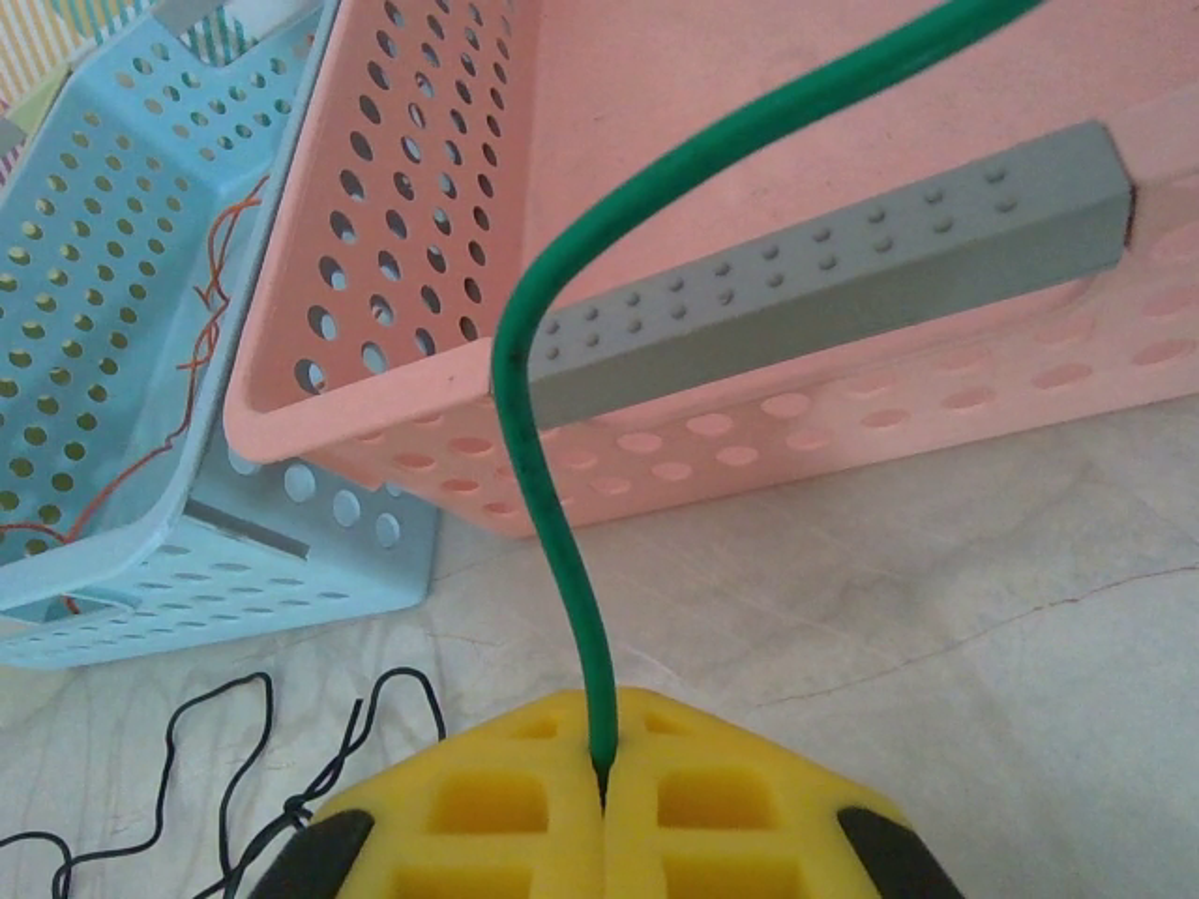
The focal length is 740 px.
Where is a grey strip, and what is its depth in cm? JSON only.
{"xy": [1014, 223], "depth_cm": 7.9}
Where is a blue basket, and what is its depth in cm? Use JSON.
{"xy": [214, 547], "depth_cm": 15.4}
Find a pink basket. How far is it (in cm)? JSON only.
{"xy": [431, 182], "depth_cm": 21.6}
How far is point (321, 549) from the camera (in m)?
0.17
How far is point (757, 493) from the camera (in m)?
0.17
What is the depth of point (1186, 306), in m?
0.10
